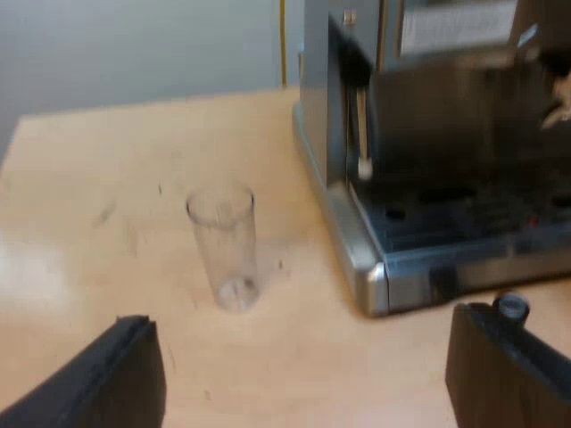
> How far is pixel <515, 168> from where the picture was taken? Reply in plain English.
I'd say 20.6 in.
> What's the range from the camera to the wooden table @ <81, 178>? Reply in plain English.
Depth: 24.9 in.
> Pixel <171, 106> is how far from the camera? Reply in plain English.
Close to 29.5 in.
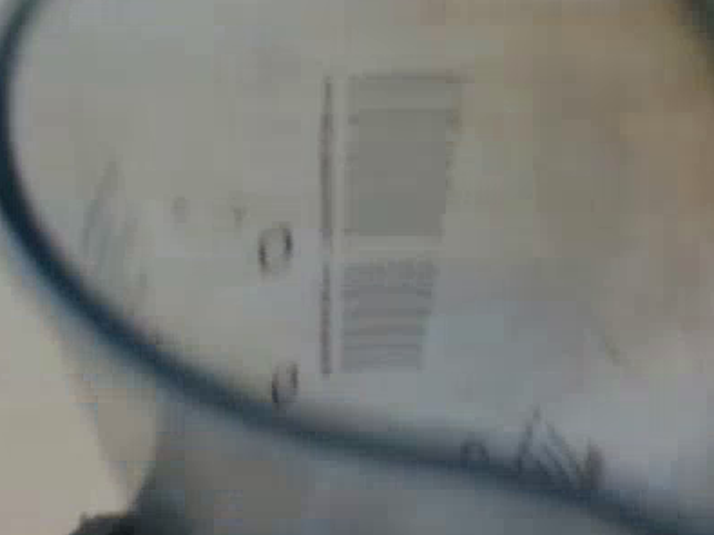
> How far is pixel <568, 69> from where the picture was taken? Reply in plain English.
I'd say 9.4 in.
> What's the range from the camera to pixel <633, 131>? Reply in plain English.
Depth: 8.9 in.
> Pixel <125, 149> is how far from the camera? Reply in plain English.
Close to 8.5 in.
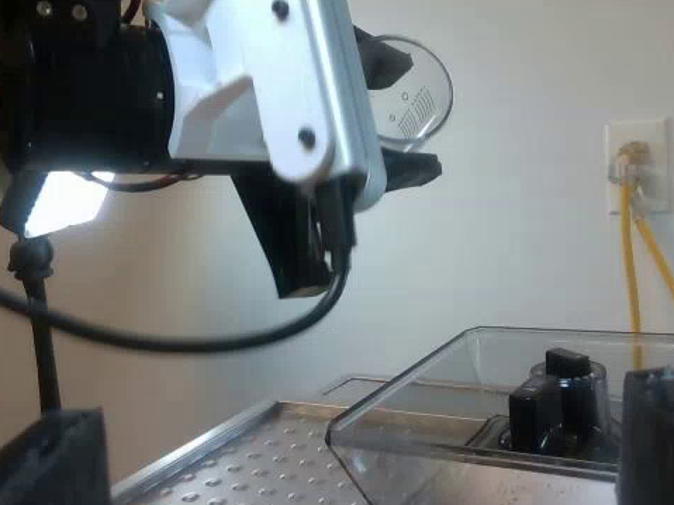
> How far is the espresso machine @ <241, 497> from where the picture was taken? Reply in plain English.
I'd say 16.5 in.
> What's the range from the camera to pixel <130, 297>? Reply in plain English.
Depth: 61.8 in.
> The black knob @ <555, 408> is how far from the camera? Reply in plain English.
Close to 14.3 in.
